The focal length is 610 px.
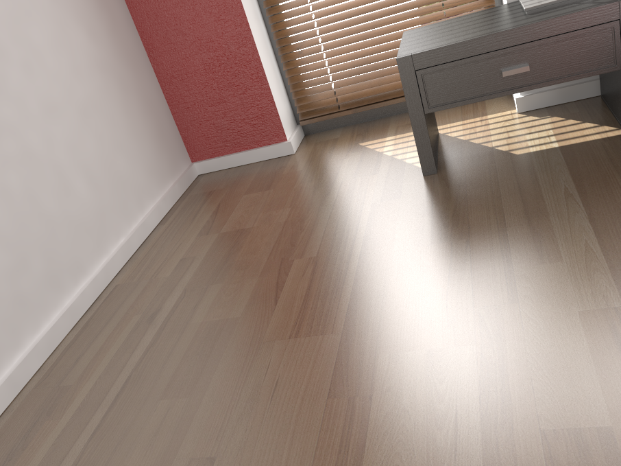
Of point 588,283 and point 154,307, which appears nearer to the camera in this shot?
point 588,283

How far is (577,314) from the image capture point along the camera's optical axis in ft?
4.29

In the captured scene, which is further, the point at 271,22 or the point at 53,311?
the point at 271,22

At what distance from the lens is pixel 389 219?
1.94m

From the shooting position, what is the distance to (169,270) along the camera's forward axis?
209 centimetres

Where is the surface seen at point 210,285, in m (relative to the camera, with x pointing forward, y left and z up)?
(1.91, 0.31, -0.17)

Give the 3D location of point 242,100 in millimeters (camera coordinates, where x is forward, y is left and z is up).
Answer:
(2721, 306, 592)

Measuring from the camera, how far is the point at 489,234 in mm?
1691

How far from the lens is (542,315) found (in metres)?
1.34

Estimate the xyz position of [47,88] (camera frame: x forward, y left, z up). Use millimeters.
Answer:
(2038, 888, 486)

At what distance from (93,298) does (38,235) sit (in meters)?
0.29

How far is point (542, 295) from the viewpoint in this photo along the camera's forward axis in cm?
140

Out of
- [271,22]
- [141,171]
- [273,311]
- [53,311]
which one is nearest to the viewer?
[273,311]

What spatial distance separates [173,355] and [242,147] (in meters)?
1.42

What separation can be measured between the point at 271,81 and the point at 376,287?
140 cm

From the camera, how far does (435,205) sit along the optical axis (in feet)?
6.35

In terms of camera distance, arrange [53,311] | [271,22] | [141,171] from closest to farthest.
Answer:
[53,311] < [141,171] < [271,22]

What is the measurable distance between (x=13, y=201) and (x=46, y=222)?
0.47 feet

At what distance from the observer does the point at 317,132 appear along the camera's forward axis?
295 centimetres

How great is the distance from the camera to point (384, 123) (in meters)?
2.79

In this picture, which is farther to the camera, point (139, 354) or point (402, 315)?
point (139, 354)

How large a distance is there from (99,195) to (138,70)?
2.26 ft

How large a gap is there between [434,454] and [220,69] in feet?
6.64
